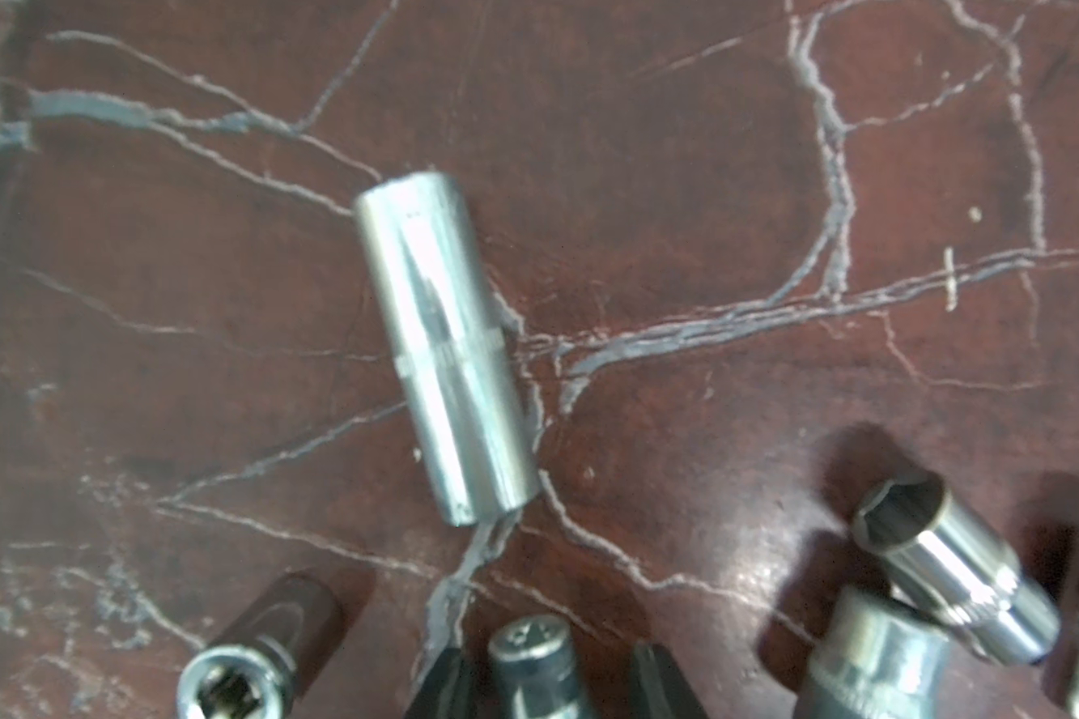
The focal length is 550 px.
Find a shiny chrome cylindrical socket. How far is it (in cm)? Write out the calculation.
Position in the image: (413, 219)
Edge pixels: (395, 364), (502, 334)
Size in the image = √((502 - 395)² + (364 - 334)²) = 111 px
Actual size ≈ 1.6 cm
Depth = focal length × actual size / size in the image = 550 × 1.6 / 111 = 7.9 cm
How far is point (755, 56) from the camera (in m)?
0.087
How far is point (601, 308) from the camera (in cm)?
9.2
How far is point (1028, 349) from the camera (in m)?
0.089
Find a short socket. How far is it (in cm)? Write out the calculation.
Position in the image: (245, 678)
Edge pixels: (219, 636), (302, 691)
Size in the image = √((302 - 219)² + (691 - 636)²) = 100 px
Actual size ≈ 1.5 cm
Depth = focal length × actual size / size in the image = 550 × 1.5 / 100 = 8.2 cm
